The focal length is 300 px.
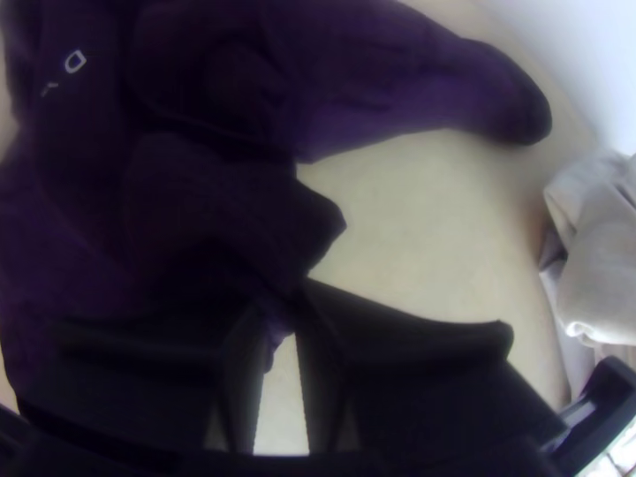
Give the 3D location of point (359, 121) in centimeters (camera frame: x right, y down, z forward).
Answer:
(2.3, -6.1, 15.0)

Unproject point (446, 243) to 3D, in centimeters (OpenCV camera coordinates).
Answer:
(7.3, 0.4, 16.1)

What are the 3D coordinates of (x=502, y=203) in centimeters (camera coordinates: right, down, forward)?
(12.5, -1.9, 17.7)

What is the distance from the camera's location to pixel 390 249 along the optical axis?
153 millimetres

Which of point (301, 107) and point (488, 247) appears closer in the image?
point (301, 107)

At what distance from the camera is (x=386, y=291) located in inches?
5.84

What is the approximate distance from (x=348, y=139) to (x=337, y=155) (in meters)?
0.010

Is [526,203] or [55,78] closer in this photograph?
[55,78]

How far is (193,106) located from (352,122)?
0.082 metres

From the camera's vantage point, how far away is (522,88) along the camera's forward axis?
164 millimetres

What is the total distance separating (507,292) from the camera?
0.165 metres

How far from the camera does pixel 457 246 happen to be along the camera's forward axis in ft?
0.534

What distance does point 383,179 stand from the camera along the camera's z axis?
16.1 centimetres

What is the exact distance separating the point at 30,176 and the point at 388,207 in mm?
203

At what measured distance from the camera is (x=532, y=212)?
0.184 m

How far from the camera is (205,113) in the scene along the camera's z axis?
130 mm

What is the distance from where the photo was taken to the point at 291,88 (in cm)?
13.7

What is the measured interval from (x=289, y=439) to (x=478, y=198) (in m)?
0.173

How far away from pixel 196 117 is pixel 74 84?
93 millimetres

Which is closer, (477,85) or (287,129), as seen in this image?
(287,129)

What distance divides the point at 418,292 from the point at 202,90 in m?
0.151
